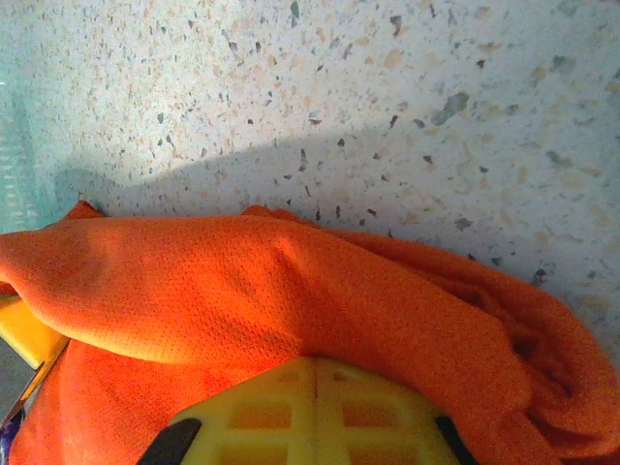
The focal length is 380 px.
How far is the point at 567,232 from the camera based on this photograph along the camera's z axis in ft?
0.198

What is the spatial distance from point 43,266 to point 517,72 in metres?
0.158

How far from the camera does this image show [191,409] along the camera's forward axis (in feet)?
0.218

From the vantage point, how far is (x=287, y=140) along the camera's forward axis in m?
0.098

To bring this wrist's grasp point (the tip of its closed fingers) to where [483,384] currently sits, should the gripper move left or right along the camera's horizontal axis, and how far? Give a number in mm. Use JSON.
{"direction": "right", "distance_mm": 27}

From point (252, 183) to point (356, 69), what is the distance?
44 mm

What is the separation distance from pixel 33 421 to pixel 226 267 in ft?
0.615

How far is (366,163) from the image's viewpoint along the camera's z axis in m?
0.083

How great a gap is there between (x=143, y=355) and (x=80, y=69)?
15.1 cm

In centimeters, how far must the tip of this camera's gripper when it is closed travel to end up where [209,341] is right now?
2.8

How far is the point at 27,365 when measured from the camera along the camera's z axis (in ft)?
0.585

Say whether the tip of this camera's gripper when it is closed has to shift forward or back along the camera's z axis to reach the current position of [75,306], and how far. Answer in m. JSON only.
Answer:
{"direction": "forward", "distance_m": 0.026}

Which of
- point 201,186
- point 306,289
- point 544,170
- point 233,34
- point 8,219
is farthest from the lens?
point 8,219

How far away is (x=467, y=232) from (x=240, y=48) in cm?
7.8

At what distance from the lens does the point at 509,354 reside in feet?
0.207

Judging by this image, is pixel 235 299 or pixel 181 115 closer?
pixel 235 299

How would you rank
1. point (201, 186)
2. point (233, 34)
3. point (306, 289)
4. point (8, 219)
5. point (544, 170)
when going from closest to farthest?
1. point (544, 170)
2. point (306, 289)
3. point (233, 34)
4. point (201, 186)
5. point (8, 219)

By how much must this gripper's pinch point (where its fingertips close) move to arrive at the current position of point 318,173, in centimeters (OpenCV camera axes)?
(0.0, -5.0, 0.0)

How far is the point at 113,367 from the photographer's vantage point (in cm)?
14.9

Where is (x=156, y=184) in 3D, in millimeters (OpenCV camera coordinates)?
(-61, -20, 149)

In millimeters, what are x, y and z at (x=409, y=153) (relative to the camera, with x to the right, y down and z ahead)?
(20, -17, 76)

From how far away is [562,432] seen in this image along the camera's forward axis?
6.1 cm

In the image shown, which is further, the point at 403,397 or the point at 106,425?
the point at 106,425

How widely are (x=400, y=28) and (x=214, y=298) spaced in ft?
0.238

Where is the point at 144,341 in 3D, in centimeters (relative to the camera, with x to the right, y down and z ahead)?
(-4.5, 2.9, 10.3)

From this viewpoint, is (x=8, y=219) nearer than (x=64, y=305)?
No

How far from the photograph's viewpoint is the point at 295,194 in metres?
0.099
